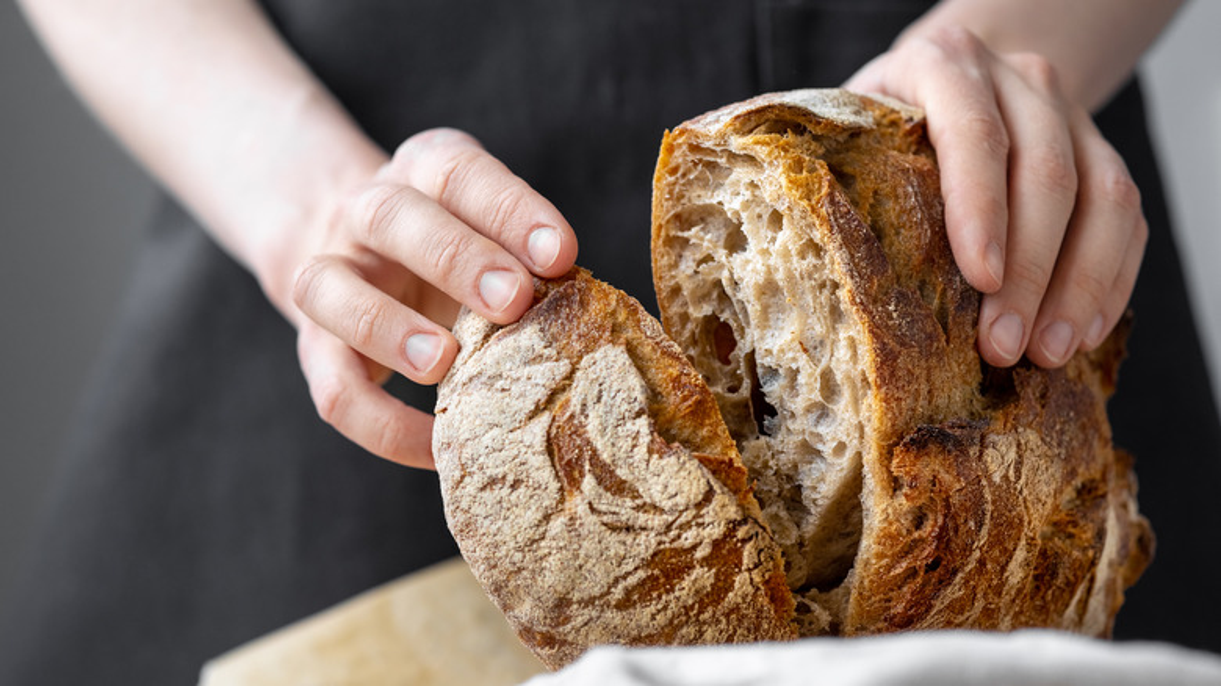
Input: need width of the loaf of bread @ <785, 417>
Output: 180mm
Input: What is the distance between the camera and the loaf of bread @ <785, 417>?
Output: 438mm
